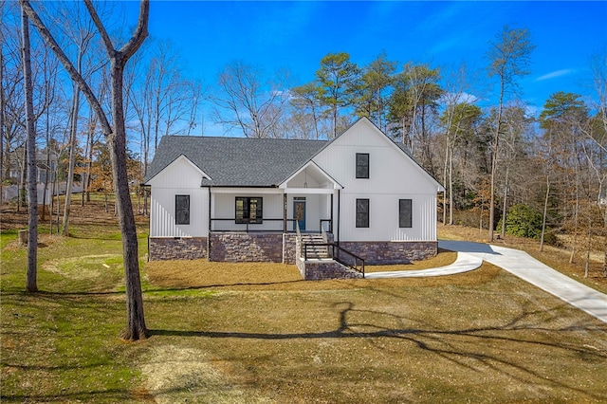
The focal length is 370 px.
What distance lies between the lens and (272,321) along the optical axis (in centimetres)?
988

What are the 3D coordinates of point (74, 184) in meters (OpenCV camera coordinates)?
(-28.84, -2.21, 46.03)

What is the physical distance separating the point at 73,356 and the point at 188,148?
49.8ft

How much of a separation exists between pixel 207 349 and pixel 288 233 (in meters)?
10.0

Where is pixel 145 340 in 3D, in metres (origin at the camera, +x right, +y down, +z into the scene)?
(-3.51, 3.08, 8.12)

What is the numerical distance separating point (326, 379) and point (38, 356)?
5576 mm

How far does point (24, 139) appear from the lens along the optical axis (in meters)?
32.1

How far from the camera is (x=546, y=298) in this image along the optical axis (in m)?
13.1

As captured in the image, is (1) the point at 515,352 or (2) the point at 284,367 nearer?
(2) the point at 284,367

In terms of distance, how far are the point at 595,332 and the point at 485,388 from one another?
20.2 ft

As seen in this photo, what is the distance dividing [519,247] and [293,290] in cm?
1855

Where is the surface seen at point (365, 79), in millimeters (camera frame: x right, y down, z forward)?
(6106, -12073, 35938)

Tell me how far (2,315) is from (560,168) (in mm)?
25758

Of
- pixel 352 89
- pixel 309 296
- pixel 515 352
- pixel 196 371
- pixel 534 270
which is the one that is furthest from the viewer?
pixel 352 89

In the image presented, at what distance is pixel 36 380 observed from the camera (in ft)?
20.3

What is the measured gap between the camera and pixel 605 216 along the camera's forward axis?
17.4 m

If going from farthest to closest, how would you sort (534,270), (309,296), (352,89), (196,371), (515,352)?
1. (352,89)
2. (534,270)
3. (309,296)
4. (515,352)
5. (196,371)

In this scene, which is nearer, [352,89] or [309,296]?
[309,296]

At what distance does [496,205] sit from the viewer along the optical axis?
3350 centimetres

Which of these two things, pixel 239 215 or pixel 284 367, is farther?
pixel 239 215

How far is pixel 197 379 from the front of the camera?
6.52 metres

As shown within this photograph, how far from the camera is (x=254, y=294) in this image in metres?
12.5

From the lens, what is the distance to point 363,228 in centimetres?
1845
